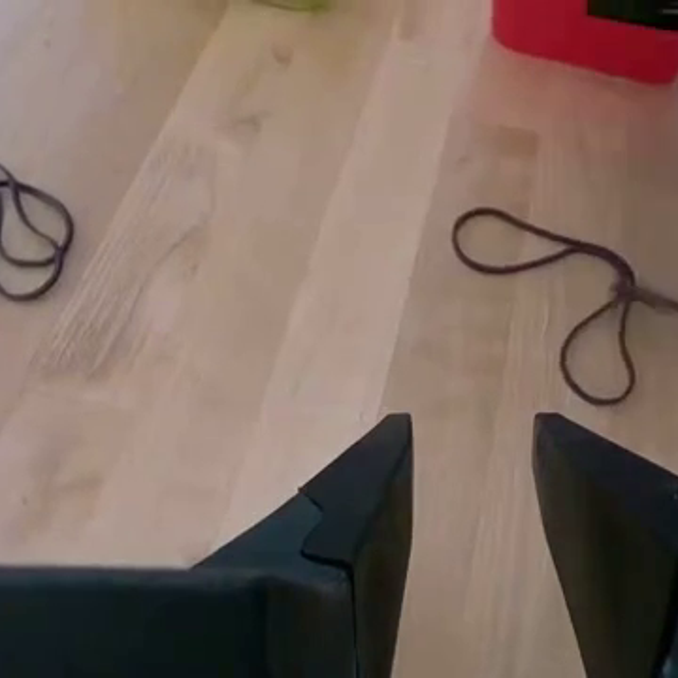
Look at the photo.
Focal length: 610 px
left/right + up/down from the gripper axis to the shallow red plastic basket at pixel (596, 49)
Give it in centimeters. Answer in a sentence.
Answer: To line the gripper up with the shallow red plastic basket at pixel (596, 49) in its own frame, it should move 8.6 cm right and 9.4 cm up.
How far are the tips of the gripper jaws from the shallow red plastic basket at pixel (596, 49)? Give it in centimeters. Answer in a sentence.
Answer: The gap between the jaw tips and the shallow red plastic basket at pixel (596, 49) is about 30.3 cm.
